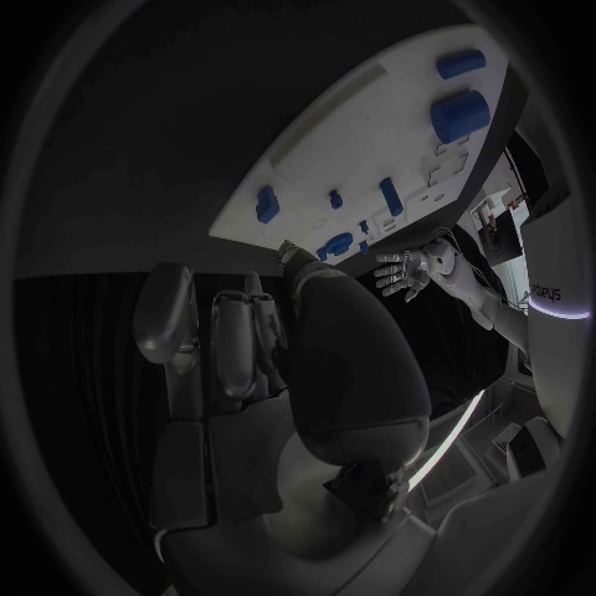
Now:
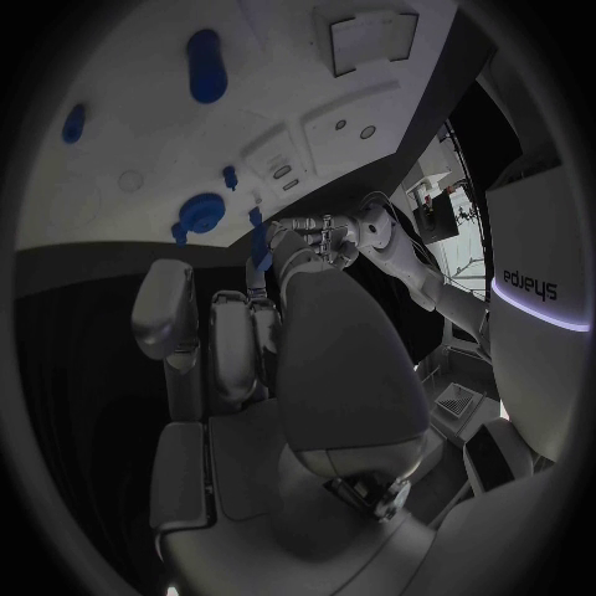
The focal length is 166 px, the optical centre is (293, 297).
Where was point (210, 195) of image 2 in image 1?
[347, 234]
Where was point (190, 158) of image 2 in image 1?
[350, 216]
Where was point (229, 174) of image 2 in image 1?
[363, 224]
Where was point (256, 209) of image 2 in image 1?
[364, 241]
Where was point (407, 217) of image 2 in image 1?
[473, 239]
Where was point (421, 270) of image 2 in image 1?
[480, 292]
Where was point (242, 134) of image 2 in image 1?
[377, 206]
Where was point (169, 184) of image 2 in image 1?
[333, 226]
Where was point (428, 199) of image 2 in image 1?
[492, 218]
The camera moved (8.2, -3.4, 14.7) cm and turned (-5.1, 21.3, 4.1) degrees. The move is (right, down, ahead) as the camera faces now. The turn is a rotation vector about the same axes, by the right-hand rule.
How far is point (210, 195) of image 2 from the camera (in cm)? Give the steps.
Match in image 1: (347, 234)
Lens distortion: too large to triangulate
Depth by eye ≈ 17.4 cm
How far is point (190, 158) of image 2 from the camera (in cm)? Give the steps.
Match in image 1: (350, 216)
Lens distortion: too large to triangulate
Depth by eye ≈ 11.5 cm
